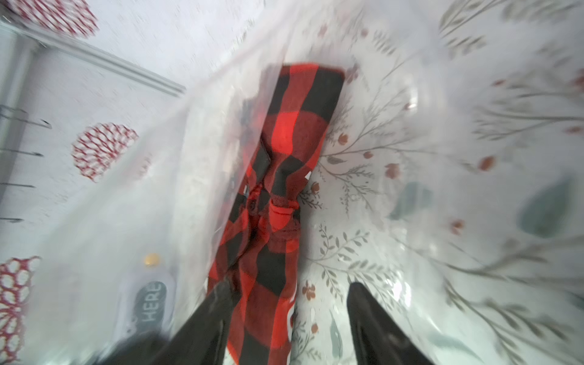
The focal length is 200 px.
In the left-right direction, how far is the plaid shirt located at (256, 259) from the fingers?
=> Left by 3.3 centimeters
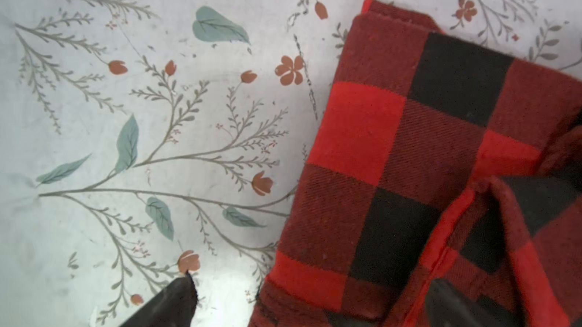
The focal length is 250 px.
In the left-right direction, how far is the plaid shirt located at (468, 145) from the fingers?
=> Right by 7.6 centimeters
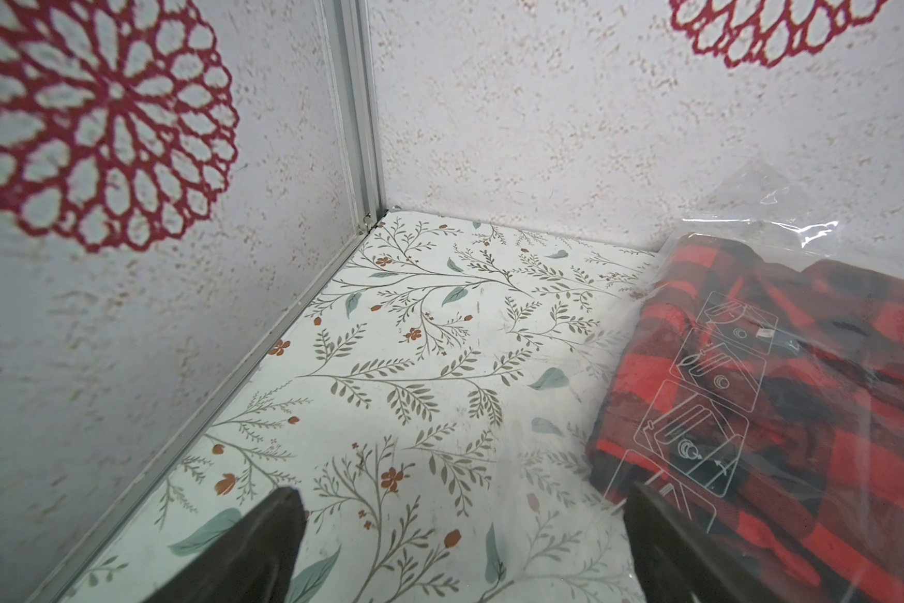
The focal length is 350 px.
In the left-right direction, how far is the red plaid shirt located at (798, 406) from the fingers?
=> Right by 20.1 centimeters
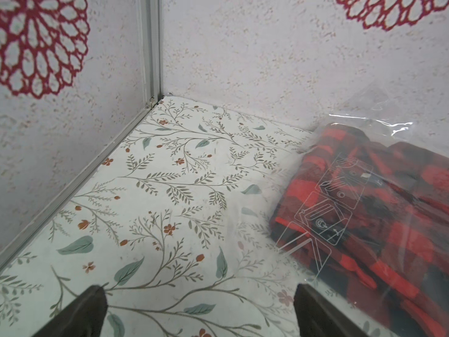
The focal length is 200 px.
In the left-right direction, how far is the red plaid shirt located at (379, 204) from the fingers?
=> Right by 21.8 centimeters
